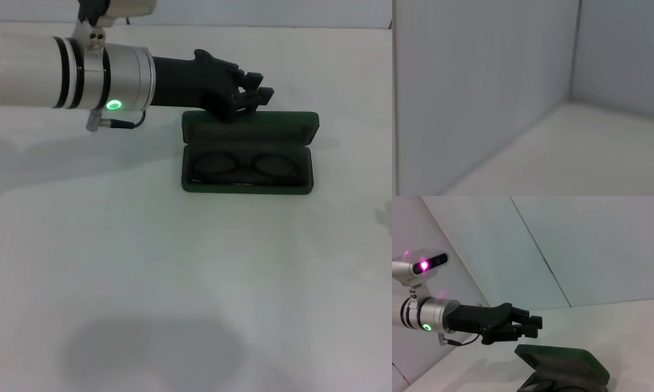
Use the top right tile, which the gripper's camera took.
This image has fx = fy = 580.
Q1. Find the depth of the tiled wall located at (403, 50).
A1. 17.1in

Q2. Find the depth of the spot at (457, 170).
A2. 21.5in

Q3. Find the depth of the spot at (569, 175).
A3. 22.9in

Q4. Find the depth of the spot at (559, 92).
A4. 29.3in

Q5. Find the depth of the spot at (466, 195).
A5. 20.8in

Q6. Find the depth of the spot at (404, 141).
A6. 18.1in

